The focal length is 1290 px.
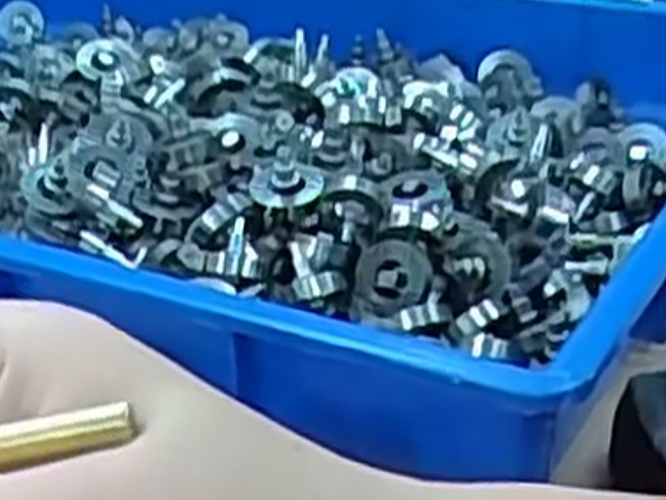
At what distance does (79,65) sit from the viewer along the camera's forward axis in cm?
50.2

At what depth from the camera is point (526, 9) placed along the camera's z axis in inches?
21.52

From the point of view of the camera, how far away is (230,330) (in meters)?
0.327

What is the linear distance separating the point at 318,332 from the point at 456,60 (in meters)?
0.265

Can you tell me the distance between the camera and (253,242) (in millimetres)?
388

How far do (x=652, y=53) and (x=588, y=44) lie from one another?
0.026 m

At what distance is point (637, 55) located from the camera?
0.527 m

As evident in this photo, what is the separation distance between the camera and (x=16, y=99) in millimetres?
484

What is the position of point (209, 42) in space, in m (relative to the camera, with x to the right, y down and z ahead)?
(-0.049, -0.081, 0.516)

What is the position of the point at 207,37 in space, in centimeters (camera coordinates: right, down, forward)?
(-5.0, -8.3, 51.9)

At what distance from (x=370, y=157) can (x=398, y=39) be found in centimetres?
14.6

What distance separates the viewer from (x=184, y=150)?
415 millimetres

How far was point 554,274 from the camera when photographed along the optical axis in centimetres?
39.0

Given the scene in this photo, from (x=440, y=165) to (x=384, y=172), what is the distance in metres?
0.018

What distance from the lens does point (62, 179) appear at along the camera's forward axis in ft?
1.335

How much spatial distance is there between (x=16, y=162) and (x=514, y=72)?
0.698 ft

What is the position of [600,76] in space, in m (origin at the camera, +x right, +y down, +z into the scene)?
(0.105, -0.067, 0.532)

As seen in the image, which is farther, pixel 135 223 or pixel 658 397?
pixel 135 223

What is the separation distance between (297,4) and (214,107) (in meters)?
0.167
